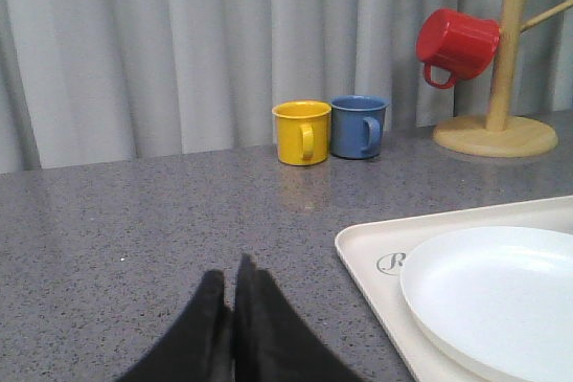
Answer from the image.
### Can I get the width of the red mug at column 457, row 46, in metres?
0.096 metres.

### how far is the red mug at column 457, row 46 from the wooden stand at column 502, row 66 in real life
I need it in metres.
0.089 metres.

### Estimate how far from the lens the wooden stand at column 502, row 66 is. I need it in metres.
0.659 metres.

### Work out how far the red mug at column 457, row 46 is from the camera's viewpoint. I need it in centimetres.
61.4 centimetres.

